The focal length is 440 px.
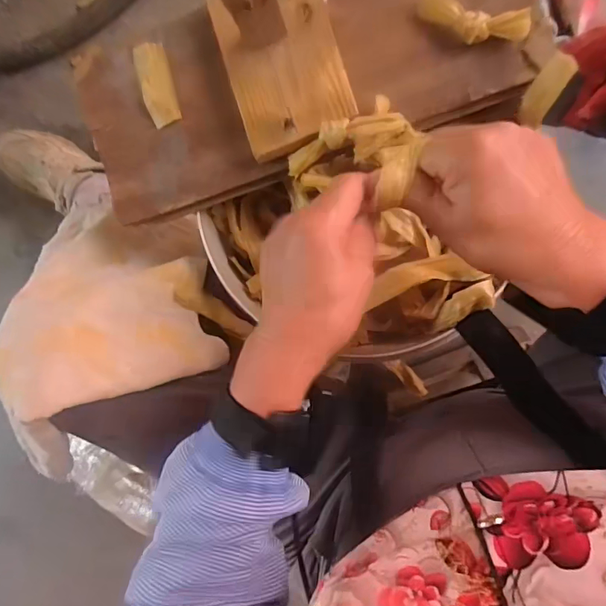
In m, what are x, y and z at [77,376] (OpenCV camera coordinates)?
(-0.177, 0.058, 0.344)

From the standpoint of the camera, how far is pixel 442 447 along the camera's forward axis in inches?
12.39

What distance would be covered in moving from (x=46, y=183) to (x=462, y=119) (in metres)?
0.59

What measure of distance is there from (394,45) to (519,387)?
0.969ft

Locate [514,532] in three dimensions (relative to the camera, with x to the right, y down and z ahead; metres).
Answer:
(0.106, 0.115, 0.219)

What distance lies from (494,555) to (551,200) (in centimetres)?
18.6

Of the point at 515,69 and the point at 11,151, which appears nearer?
the point at 515,69

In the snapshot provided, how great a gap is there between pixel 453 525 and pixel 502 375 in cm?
13.3

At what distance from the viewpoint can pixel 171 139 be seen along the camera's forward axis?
409 mm

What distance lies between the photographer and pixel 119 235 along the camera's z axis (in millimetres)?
500

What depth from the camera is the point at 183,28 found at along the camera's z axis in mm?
407

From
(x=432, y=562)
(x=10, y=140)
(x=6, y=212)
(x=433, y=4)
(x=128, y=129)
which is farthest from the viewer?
(x=6, y=212)

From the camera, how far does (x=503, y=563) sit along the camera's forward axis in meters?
0.21

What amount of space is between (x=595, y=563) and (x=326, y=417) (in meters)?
0.17

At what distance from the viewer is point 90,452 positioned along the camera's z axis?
19.55 inches

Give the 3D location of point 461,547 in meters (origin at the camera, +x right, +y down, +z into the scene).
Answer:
(0.081, 0.125, 0.224)

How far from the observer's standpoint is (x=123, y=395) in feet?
1.16

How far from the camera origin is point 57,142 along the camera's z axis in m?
0.69

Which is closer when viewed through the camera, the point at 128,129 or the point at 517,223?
the point at 517,223

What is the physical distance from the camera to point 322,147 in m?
0.36

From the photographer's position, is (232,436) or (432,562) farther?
(232,436)

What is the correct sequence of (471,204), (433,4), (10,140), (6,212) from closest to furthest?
(471,204) → (433,4) → (10,140) → (6,212)

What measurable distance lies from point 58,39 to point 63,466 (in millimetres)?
735
